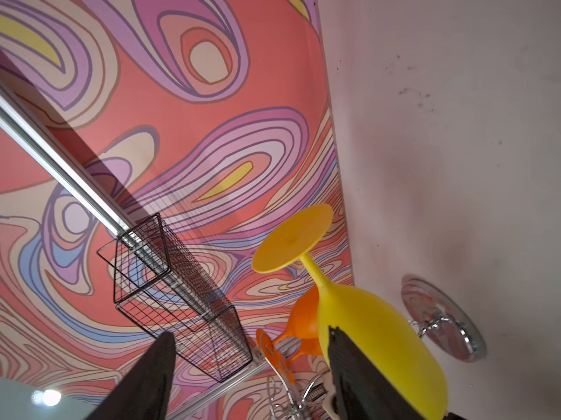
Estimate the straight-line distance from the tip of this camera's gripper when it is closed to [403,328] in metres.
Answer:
0.162

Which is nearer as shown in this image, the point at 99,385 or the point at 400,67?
the point at 400,67

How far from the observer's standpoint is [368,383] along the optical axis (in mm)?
69

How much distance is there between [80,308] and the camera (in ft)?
1.601

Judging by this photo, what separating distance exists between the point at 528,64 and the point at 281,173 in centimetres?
38.5

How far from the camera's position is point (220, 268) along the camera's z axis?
0.624 metres

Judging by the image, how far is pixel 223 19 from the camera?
0.346 m

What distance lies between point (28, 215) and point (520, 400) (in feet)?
2.796

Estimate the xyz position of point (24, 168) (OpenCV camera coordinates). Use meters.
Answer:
(-0.397, -0.060, 0.313)

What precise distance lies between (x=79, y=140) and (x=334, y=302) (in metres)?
0.422

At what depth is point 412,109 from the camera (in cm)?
32.0

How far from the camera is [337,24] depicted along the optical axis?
351 mm

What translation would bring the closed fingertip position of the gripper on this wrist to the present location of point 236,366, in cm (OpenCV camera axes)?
(-16.8, 53.8, 83.2)

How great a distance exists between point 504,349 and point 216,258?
1.773 ft

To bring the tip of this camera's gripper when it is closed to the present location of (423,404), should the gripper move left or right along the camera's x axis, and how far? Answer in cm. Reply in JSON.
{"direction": "right", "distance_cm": 11.8}

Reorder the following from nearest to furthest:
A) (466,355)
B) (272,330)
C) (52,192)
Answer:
(52,192)
(466,355)
(272,330)

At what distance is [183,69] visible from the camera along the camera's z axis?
0.355 metres

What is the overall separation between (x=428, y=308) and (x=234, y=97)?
0.516 metres

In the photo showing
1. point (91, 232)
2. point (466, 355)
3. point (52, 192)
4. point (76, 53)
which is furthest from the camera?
point (466, 355)

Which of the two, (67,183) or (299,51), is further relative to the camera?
(299,51)

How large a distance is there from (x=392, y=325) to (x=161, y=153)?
0.408 metres

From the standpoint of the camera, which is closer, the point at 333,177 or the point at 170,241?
the point at 170,241

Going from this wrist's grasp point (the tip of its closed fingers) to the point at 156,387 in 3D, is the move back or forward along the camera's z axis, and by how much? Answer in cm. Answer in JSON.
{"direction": "back", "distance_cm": 2.3}

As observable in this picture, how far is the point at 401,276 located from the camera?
563 millimetres

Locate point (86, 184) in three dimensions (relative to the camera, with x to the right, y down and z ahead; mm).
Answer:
(-303, -37, 329)

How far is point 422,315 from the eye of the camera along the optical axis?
0.522m

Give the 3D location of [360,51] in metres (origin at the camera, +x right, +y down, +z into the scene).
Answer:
(0.105, -0.203, 0.341)
